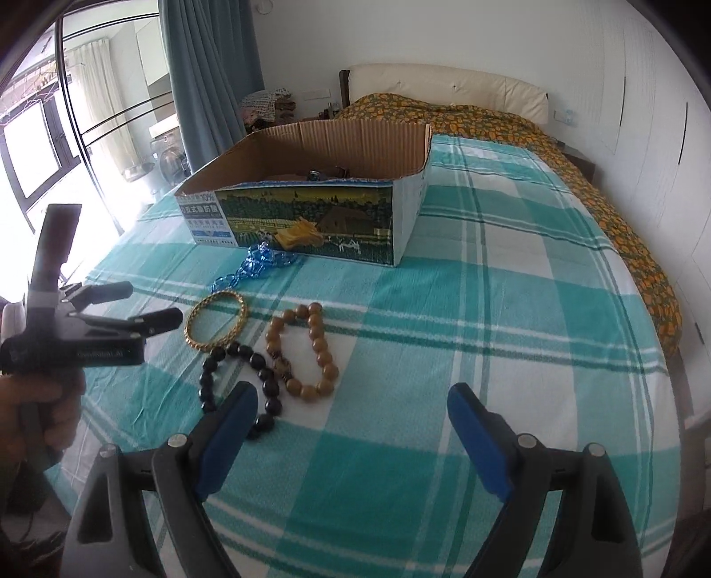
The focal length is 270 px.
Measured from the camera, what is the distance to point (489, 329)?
0.193 meters

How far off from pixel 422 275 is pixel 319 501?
0.195 metres

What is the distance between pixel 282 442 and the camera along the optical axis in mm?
155

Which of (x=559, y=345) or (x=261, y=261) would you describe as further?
(x=261, y=261)

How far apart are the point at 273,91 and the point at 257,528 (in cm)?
270.8

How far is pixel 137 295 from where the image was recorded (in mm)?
274

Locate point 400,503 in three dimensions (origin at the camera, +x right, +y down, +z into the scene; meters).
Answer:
(0.028, 0.111, 0.124)

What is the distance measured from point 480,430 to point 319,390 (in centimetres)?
11.4

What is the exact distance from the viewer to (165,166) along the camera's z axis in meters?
1.876

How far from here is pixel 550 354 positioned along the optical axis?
6.64 inches

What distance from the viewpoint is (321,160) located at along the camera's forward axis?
0.382 m

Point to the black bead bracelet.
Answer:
(272, 387)

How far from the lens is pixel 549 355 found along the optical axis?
6.61 inches

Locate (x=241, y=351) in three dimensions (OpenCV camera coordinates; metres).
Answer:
(-0.082, 0.033, 0.193)

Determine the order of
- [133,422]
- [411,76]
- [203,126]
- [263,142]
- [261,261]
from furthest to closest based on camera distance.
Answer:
1. [411,76]
2. [203,126]
3. [263,142]
4. [261,261]
5. [133,422]

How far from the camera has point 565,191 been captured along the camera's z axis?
13.26 inches

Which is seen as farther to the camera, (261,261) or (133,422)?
(261,261)

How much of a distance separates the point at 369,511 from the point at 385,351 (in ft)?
0.364
